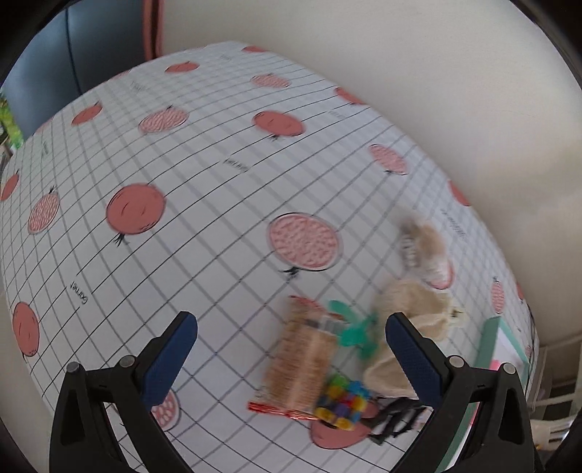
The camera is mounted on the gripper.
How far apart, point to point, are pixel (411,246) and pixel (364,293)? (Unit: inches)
3.4 inches
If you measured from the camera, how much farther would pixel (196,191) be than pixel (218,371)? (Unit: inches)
2.2 inches
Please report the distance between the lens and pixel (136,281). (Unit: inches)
6.4 inches
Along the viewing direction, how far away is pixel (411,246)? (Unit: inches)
9.2 inches
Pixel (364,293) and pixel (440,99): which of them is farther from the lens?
Pixel (440,99)
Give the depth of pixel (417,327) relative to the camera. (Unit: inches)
6.3 inches
